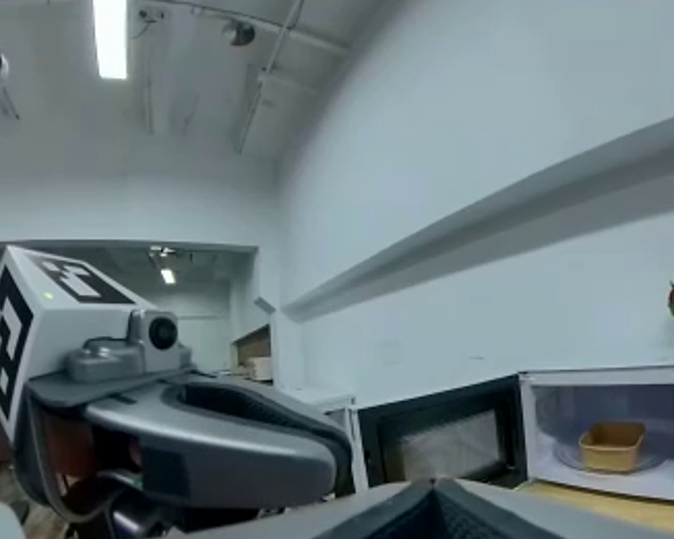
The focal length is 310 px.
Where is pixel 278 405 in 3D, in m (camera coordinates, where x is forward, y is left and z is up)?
(0.142, 0.030, -0.063)

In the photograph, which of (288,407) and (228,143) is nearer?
(288,407)

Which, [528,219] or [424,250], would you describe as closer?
[528,219]

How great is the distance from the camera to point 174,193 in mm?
3175

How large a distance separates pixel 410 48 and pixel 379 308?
1336 mm

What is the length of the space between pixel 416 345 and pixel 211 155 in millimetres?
3104

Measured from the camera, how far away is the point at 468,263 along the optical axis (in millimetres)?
1123

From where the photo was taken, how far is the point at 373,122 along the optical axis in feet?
5.33

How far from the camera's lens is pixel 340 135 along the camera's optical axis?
2.04m

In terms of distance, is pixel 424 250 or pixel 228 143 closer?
pixel 424 250

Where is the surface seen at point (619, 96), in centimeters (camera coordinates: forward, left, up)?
(50.1, -60.1, 44.3)

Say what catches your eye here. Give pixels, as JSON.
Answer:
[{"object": "container", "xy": [610, 449]}]

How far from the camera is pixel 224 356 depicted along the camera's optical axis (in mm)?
4951

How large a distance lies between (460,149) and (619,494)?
107.6 centimetres

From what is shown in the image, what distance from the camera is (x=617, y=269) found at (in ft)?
1.97

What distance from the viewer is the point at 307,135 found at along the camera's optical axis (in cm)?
273.6

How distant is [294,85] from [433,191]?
2.01 m

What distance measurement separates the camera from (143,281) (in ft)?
15.42
